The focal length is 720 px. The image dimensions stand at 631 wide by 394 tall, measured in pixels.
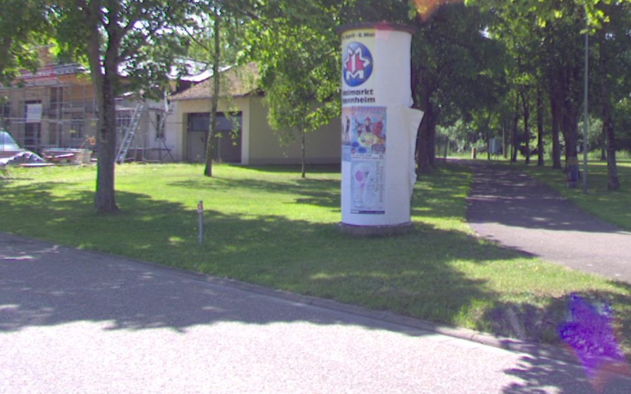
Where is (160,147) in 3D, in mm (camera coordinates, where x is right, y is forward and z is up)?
(-8073, 39989, 2629)

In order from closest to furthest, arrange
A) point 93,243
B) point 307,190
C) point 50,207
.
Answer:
point 93,243
point 50,207
point 307,190

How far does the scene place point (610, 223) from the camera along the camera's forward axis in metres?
13.5

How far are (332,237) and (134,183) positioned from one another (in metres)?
14.6

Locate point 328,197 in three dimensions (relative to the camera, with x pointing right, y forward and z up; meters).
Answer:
(0.42, 20.33, 0.00)

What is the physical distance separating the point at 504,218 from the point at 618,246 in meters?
4.40

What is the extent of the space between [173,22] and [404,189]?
21.6ft

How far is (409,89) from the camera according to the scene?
1164 centimetres

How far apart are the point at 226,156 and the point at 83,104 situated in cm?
1102

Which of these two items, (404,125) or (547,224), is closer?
(404,125)

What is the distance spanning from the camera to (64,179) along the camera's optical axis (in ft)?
90.0

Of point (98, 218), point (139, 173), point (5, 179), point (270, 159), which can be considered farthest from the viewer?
point (270, 159)

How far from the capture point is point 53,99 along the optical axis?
4804cm

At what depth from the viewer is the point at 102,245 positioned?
38.4ft

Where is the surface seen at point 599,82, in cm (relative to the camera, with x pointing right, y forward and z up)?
(909, 2200, 352)

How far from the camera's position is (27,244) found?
1256 centimetres

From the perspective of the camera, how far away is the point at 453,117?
24.3 metres

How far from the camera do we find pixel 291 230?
1276cm

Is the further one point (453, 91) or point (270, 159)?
point (270, 159)

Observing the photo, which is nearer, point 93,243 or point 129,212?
point 93,243

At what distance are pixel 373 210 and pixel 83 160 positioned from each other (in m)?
29.4

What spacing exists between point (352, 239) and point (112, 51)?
7053mm

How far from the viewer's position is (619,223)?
13294mm
